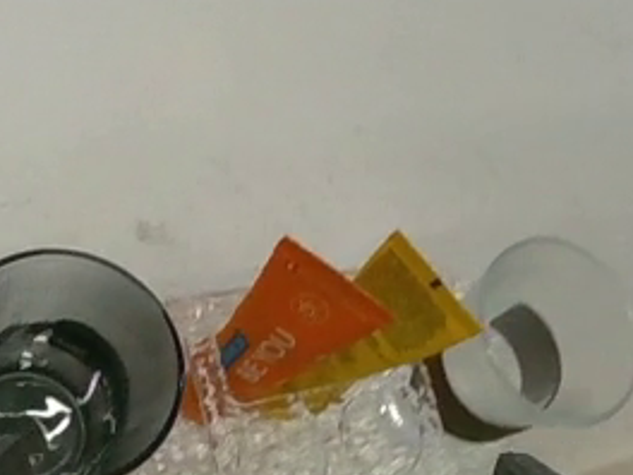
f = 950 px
Comparing pixel [382, 29] and pixel [363, 394], the smaller distance from the camera belongs to pixel [363, 394].
The real-world distance between pixel [363, 394] and pixel [569, 164] is approximately 9.0 inches.
Ranking pixel [627, 111] and pixel [224, 20] by depth, the farther comes out as pixel [627, 111].
In camera coordinates, pixel [569, 164] has a depth of 23.6 inches.
The Euclidean distance from pixel [264, 433] to pixel [627, 111] measures 13.8 inches.
The estimated depth of pixel [348, 32] from the camera is 22.3 inches.
The distance between the lens and pixel [264, 433] is 17.4 inches.
